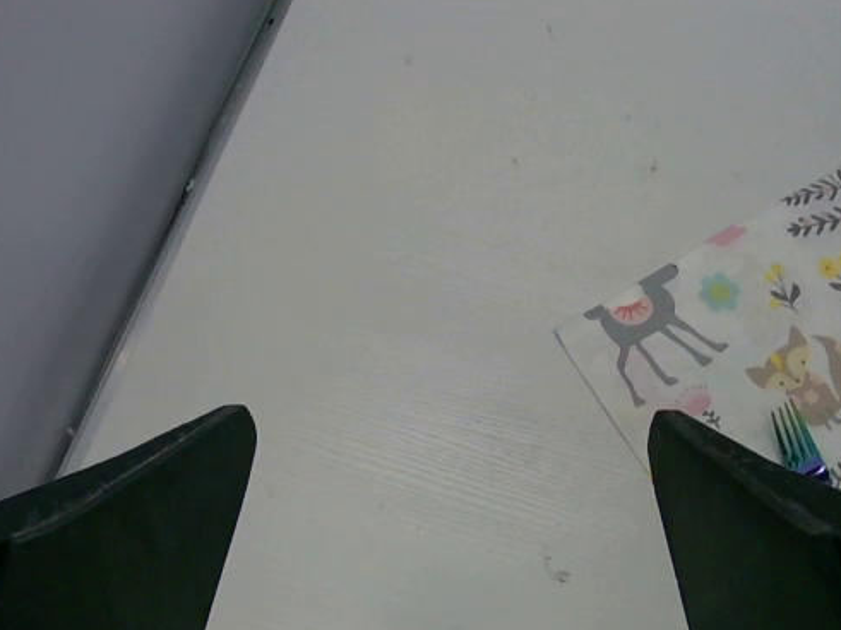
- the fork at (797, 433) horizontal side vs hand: right
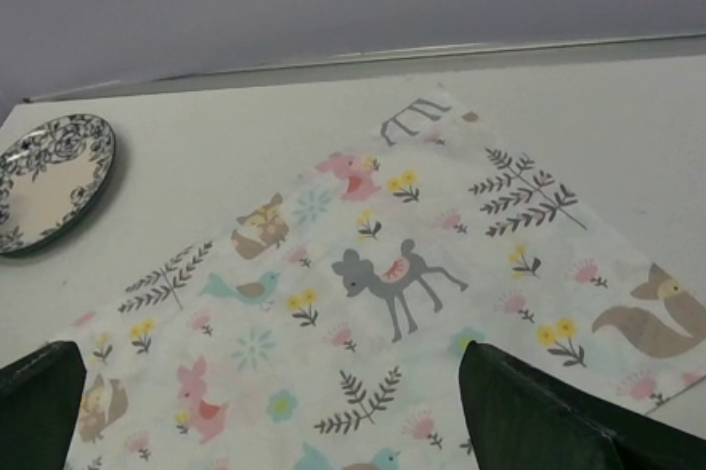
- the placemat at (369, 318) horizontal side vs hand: right
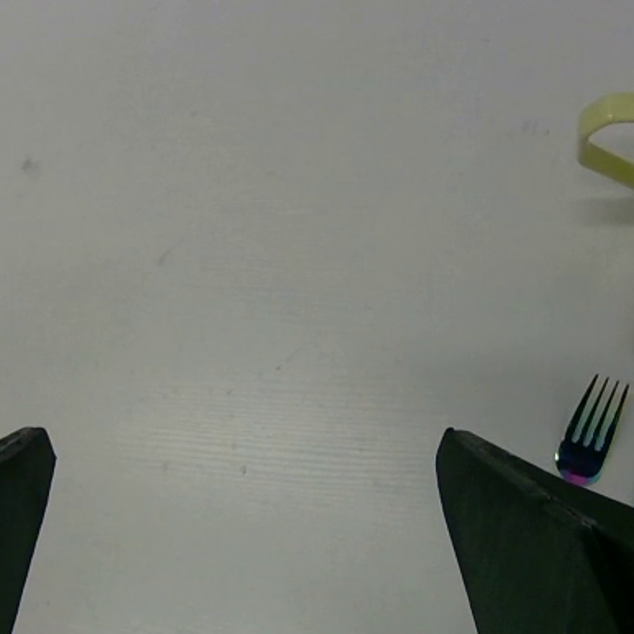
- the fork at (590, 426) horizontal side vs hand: right
